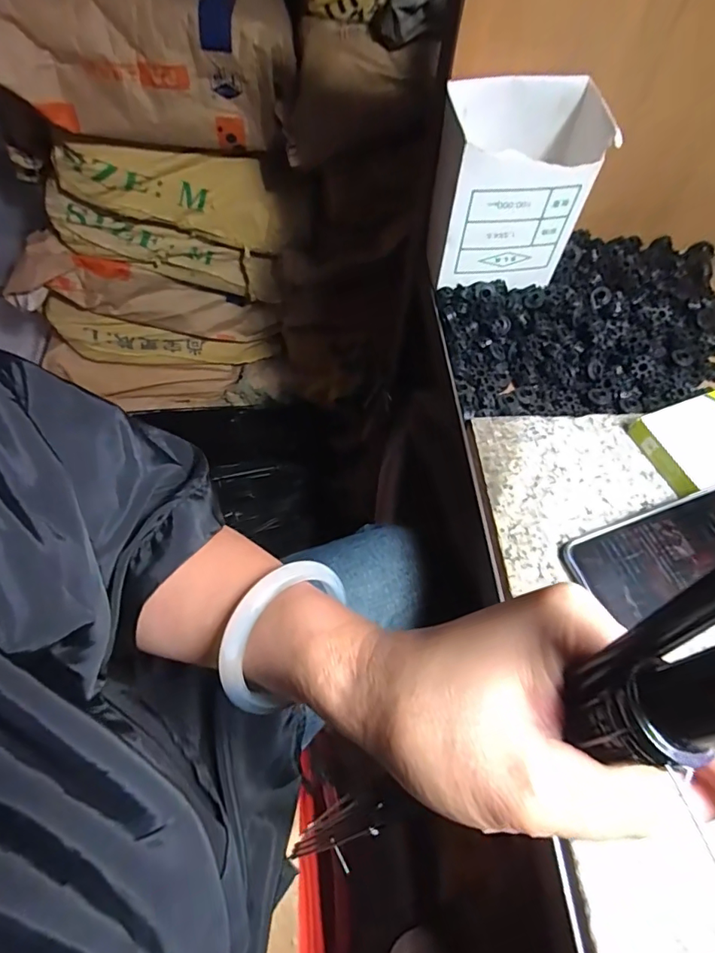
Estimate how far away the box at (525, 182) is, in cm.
43.6
